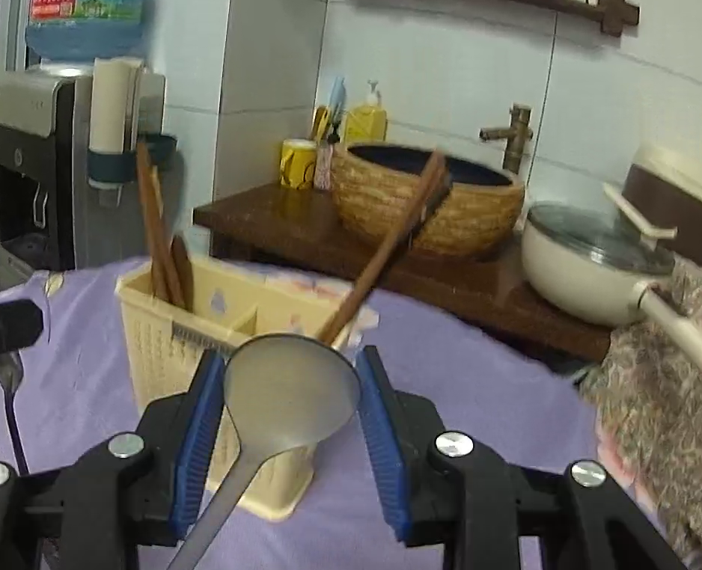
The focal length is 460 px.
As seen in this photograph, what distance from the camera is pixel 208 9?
0.759m

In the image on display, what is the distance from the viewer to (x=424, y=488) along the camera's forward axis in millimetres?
74

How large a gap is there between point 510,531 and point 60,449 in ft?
1.193

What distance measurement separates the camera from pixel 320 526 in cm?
30.4

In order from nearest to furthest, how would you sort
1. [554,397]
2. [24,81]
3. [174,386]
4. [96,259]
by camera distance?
[174,386]
[554,397]
[24,81]
[96,259]

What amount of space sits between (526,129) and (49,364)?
3.185 ft

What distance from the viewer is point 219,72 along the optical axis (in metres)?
0.802

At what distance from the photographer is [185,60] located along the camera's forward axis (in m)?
0.821

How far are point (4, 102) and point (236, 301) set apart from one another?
0.798 m

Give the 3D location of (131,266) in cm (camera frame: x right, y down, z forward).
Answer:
(-29.4, -2.1, 56.9)

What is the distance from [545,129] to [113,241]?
1.019 meters

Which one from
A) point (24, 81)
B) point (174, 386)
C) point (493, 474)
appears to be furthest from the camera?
point (24, 81)

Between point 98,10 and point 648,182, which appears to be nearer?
point 98,10

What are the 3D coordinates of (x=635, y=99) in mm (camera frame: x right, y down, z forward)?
(681, -404, 860)

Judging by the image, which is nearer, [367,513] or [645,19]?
[367,513]

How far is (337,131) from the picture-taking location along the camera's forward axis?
1067 mm

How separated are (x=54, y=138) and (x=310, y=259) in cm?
51.5

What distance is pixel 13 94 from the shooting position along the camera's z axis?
2.148 feet

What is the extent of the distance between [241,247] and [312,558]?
2.231 feet

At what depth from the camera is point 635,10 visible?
0.747 m

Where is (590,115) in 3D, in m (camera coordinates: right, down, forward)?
(0.573, -0.376, 0.919)

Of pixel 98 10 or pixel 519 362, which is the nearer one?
pixel 519 362

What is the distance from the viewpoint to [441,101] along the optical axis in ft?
3.438
